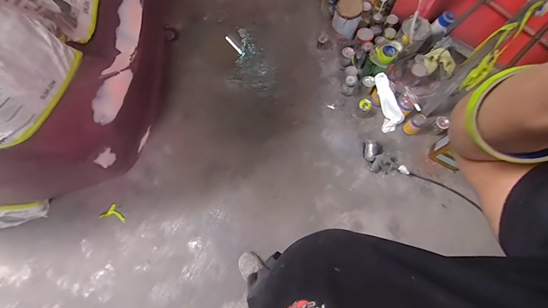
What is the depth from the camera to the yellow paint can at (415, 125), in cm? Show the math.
Opposite edges: (404, 133), (424, 115)
Actual span across the line of sight ≈ 13.7 cm
Span in pixels = √((424 − 404)² + (133 − 115)²) = 27 px
Focal length ≈ 280 px
Depth = focal length × actual span ÷ span in pixels = 280 × 13.7 ÷ 27 = 142.1 cm
